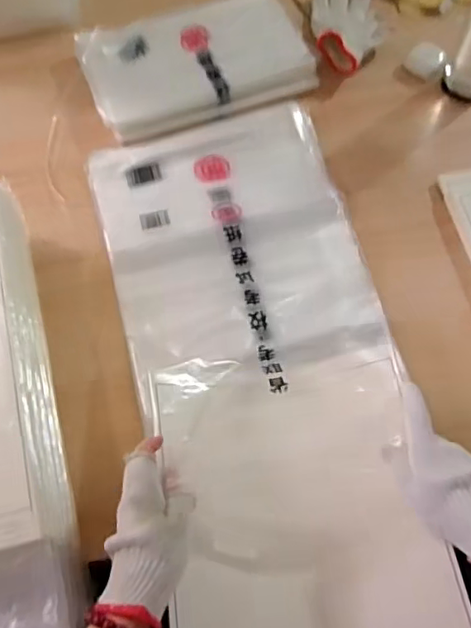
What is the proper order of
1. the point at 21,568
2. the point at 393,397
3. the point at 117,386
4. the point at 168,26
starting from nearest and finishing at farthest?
1. the point at 21,568
2. the point at 393,397
3. the point at 117,386
4. the point at 168,26

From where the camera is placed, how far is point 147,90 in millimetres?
765

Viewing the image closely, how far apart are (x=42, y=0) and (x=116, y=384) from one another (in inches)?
22.61

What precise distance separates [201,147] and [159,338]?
288mm

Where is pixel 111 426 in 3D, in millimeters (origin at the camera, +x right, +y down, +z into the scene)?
(-134, 122, 592)

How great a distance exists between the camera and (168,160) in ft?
2.433

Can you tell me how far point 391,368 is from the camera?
569mm

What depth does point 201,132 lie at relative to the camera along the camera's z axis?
2.468ft

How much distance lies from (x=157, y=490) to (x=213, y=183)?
0.417 metres

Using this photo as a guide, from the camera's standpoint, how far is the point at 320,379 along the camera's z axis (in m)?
0.583

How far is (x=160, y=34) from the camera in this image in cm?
80.9

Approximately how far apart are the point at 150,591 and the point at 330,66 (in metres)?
0.695

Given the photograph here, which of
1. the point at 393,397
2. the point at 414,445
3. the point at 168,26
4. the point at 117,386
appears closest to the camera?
the point at 414,445

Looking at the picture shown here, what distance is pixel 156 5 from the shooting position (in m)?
1.124

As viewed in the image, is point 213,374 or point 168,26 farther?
point 168,26

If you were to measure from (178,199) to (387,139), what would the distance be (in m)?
0.309

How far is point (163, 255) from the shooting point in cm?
66.6

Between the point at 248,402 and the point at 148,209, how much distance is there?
0.284 m

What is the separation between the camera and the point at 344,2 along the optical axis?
34.35 inches

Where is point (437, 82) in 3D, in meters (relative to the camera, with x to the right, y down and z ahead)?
(0.278, -0.319, 0.803)

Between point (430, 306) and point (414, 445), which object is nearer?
point (414, 445)

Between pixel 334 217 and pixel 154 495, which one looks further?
pixel 334 217

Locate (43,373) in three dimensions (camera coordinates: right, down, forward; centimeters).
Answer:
(-19.5, 6.0, 55.6)
